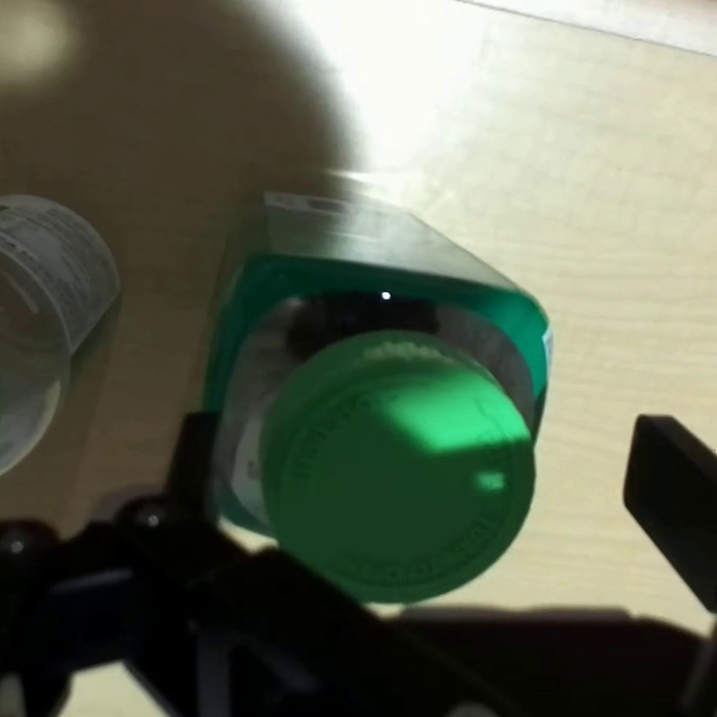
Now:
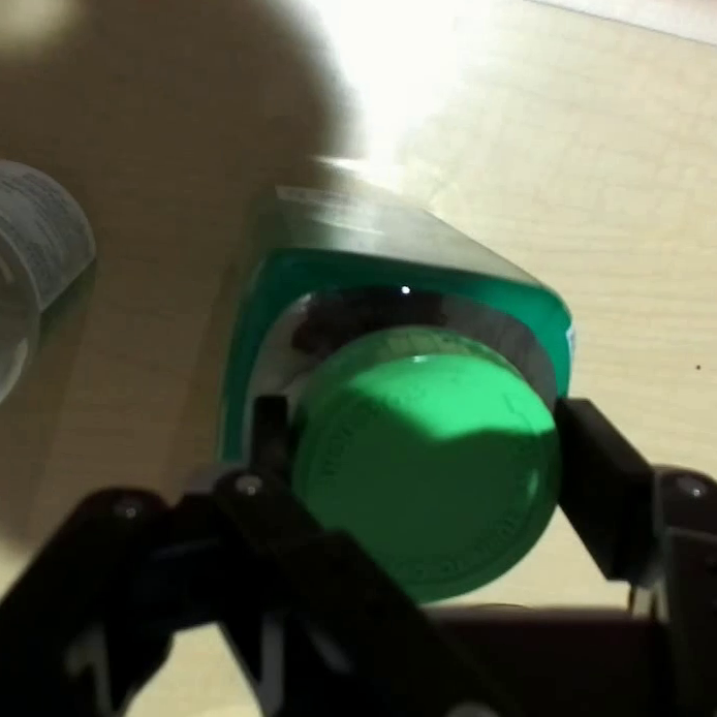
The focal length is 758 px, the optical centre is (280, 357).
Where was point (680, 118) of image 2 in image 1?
[716, 138]
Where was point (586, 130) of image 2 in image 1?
[619, 152]
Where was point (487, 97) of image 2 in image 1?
[517, 121]
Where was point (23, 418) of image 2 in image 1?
[45, 457]
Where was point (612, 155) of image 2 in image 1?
[646, 177]
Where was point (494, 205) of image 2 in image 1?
[526, 230]
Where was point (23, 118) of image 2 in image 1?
[44, 152]
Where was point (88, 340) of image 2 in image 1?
[111, 376]
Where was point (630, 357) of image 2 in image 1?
[669, 383]
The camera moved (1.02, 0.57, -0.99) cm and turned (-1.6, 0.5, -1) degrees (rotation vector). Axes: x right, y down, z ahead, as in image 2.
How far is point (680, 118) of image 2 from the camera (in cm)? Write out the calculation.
Same point in image 1: (716, 138)
Lens distortion: small
Without the rotation = (716, 138) rotated by (1.6, -0.5, 1) degrees = (715, 124)
Disparity in x = 715 - 680 = 35 px
Pixels from centre = 715 - 280 = 435 px
Depth = (focal length * move right - pixels from centre * move ahead) / disparity = (758 * 1.02 - 435 * (-0.99)) / 35 = (773.16 - (-430.65)) / 35 = 1203.81 / 35 = 34.4 cm
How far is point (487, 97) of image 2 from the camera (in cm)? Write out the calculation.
Same point in image 1: (517, 121)
Lens distortion: small
Without the rotation = (517, 121) rotated by (1.6, -0.5, 1) degrees = (516, 102)
Disparity in x = 516 - 487 = 29 px
Pixels from centre = 516 - 280 = 236 px
Depth = (focal length * move right - pixels from centre * move ahead) / disparity = (758 * 1.02 - 236 * (-0.99)) / 29 = (773.16 - (-233.64)) / 29 = 1006.8 / 29 = 34.7 cm
